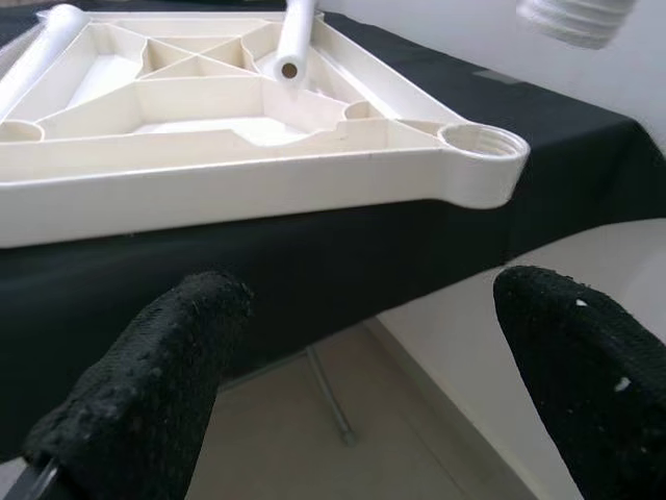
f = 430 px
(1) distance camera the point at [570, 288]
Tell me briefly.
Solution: From the viewpoint of this photo, the point at [570, 288] is 81 mm away.
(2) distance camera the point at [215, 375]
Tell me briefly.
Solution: From the viewpoint of this photo, the point at [215, 375] is 83 mm away.
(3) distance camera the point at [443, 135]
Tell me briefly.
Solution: From the viewpoint of this photo, the point at [443, 135] is 227 mm away.
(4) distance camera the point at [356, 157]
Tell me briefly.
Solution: From the viewpoint of this photo, the point at [356, 157] is 200 mm away.
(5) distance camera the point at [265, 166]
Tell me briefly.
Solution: From the viewpoint of this photo, the point at [265, 166] is 191 mm away.
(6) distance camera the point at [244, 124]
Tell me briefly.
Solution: From the viewpoint of this photo, the point at [244, 124] is 310 mm away.
